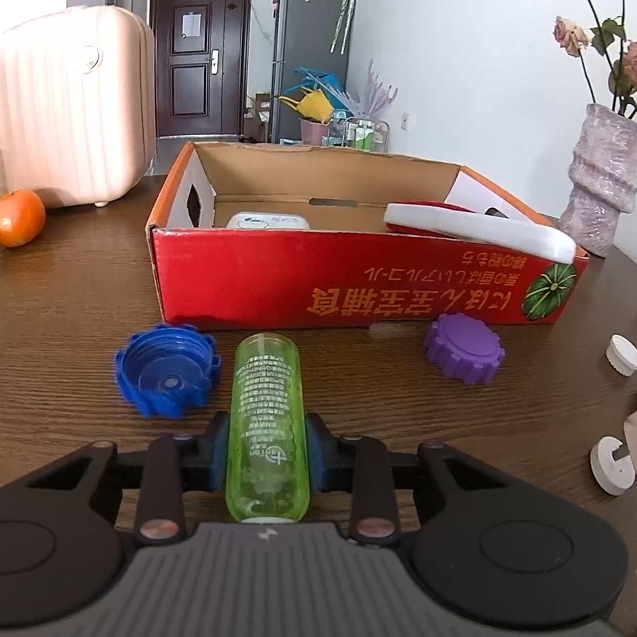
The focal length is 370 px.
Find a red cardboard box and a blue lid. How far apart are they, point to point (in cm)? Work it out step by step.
Red cardboard box: at (250, 292), depth ≈ 20.5 cm
Blue lid: at (167, 369), depth ≈ 18.6 cm
Difference in the image plane ≈ 5.9 cm
Depth difference = 20.5 - 18.6 = 1.9 cm
Straight-line distance = √(difference in the image plane² + depth difference²) = √(5.9² + 1.9²) = 6.2 cm
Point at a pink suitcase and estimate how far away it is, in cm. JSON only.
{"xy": [38, 109], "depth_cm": 27.6}
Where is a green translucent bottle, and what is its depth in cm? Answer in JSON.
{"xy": [266, 425], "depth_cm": 12.9}
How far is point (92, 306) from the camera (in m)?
0.24
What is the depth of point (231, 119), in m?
3.95
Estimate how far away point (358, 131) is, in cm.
160.1
